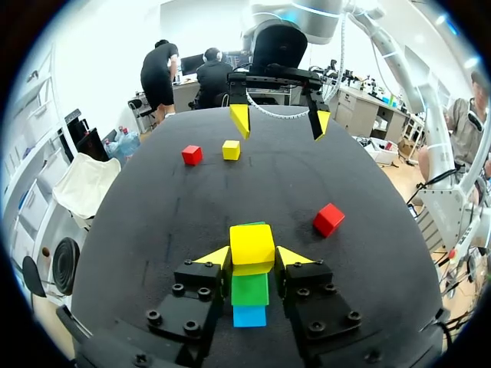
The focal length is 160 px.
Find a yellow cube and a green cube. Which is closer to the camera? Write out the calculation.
Yellow cube: at (231, 149), depth: about 31.6 cm
Green cube: at (249, 289), depth: about 11.3 cm
Comparison: 11.3 < 31.6
Closer: green cube
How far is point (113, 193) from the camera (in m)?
0.266
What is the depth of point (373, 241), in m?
0.193
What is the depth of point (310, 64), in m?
2.019
